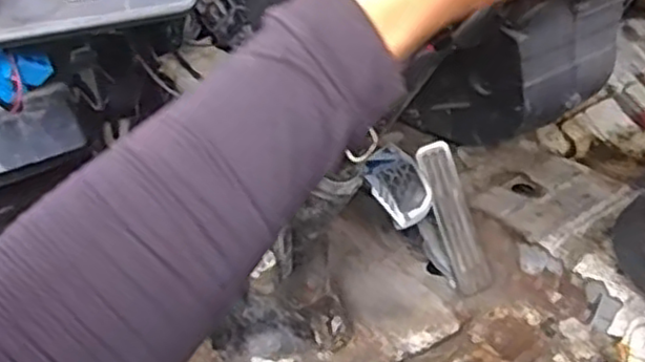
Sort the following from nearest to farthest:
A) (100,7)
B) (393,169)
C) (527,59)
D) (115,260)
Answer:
(115,260)
(100,7)
(393,169)
(527,59)

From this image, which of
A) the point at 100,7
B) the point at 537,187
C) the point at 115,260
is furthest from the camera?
the point at 537,187

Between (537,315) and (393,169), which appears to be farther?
(537,315)

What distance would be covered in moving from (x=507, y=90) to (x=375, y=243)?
245mm

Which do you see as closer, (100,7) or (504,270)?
(100,7)

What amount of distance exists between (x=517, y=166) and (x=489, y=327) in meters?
0.28

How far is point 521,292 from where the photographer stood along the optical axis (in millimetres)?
860

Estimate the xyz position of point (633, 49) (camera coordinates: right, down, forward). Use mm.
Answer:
(598, -251, 1427)

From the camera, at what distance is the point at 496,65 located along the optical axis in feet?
2.85

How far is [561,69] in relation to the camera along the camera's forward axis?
860 millimetres

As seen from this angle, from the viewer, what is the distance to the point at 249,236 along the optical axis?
274mm

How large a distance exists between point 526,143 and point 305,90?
85.1 cm

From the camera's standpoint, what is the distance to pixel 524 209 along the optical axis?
912mm

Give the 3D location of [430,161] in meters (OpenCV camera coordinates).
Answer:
(0.124, -0.023, 0.844)

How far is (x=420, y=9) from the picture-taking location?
0.27m

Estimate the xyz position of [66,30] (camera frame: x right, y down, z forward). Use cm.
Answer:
(-12.9, -7.6, 36.1)

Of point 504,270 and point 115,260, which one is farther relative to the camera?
point 504,270

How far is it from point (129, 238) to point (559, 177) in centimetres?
81.6

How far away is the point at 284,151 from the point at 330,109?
0.02 metres

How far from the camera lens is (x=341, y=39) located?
26.2 cm

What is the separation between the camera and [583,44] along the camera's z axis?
882 millimetres

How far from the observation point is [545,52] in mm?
832

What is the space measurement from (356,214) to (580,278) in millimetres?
287
